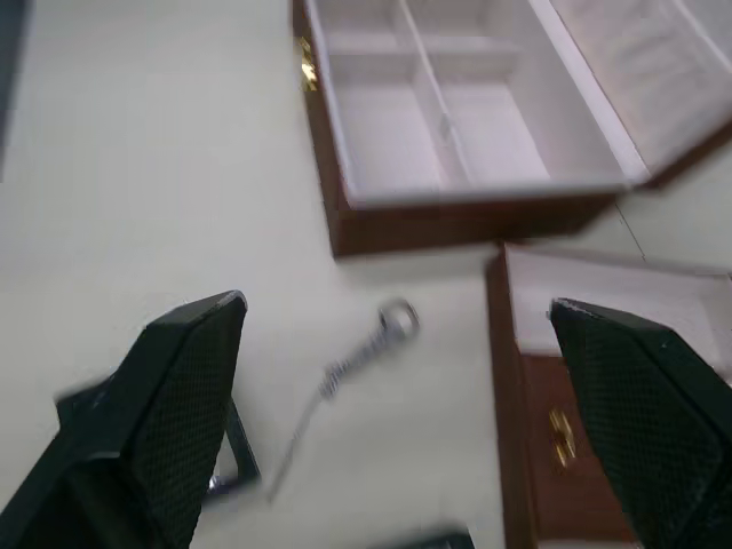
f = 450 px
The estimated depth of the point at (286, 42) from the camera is 32 centimeters.
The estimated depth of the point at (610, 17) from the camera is 28 centimeters.
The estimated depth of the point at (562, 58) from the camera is 29 centimeters.
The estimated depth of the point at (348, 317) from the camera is 24 centimeters.
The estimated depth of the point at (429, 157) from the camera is 29 centimeters.
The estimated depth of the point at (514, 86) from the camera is 33 centimeters.
